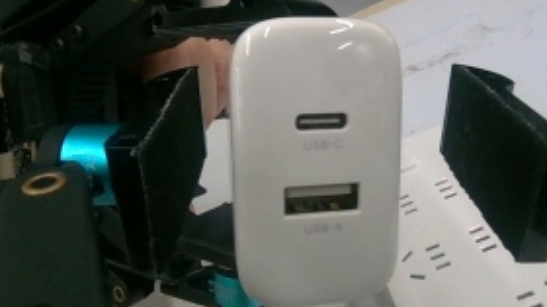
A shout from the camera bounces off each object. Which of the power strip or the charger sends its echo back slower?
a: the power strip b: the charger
a
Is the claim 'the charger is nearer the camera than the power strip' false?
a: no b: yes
a
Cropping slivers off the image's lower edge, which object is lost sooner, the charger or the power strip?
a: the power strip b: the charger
a
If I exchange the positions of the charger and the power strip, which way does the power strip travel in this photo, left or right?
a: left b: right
a
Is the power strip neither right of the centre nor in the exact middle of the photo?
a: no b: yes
a
